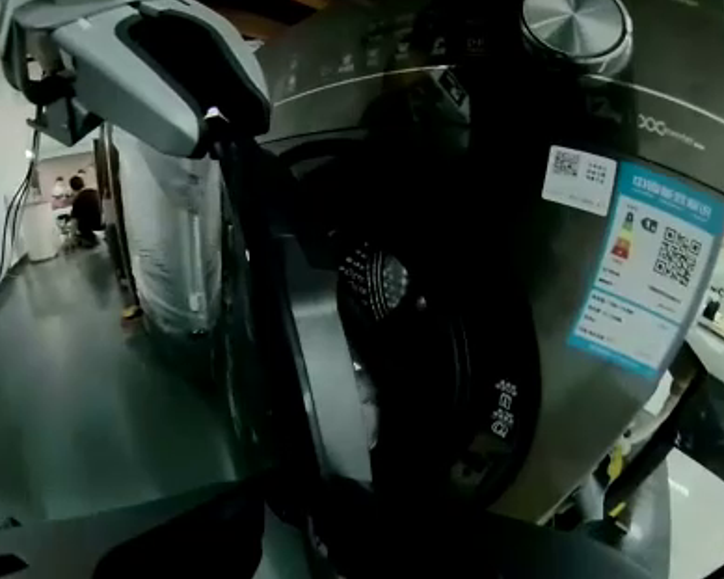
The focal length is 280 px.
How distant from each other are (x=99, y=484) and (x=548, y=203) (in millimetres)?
942

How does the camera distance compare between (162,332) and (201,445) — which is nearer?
(201,445)

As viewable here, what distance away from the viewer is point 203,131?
112 millimetres

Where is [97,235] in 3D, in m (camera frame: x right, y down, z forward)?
(-3.214, -0.844, 2.588)

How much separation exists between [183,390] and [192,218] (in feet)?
1.901

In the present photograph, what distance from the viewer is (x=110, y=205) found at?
1268 mm

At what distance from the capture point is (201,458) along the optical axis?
574mm

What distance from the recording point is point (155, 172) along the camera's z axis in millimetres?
677

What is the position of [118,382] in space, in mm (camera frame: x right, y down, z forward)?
(-880, 313, 739)

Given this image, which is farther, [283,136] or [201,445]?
[201,445]

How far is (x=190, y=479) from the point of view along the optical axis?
50.7cm

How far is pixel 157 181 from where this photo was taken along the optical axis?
68.1 cm

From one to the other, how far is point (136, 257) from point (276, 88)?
34.80 inches

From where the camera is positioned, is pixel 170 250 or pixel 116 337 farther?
pixel 116 337

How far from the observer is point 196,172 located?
66.0 centimetres

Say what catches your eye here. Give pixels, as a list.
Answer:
- blue-and-white label [648,265]

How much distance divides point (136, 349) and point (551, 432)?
4.422 feet

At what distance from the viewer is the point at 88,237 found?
2.570 metres
